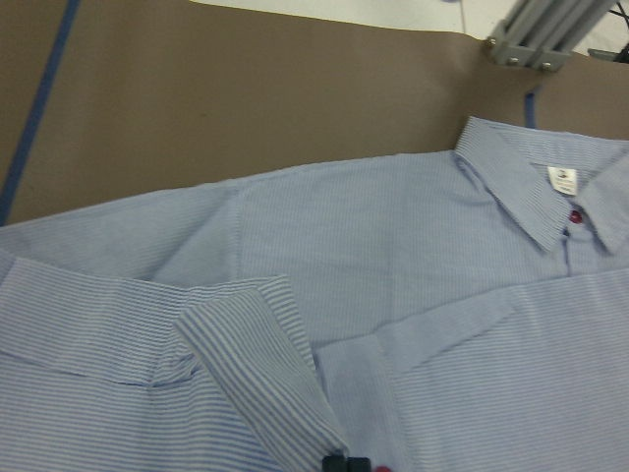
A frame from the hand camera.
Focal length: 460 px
Depth ordering question: point (13, 366) in front of point (503, 51) relative to the camera?
=> yep
I'm checking: point (575, 32) further than 21 cm from the camera?
=> yep
Where along the depth axis is point (413, 188), counting from the camera? Use centimetres.
=> 35.8 cm
Find the distance between point (475, 134) and the camera. Use centimetres.
=> 37.8 cm
Any idea how far point (13, 366) is from point (101, 121)? Use centimetres.
=> 17.9 cm
Quick one: depth of point (101, 121)? Use centimetres.
=> 34.0 cm
What is the depth value of point (288, 125)? Use centimetres.
=> 36.4 cm
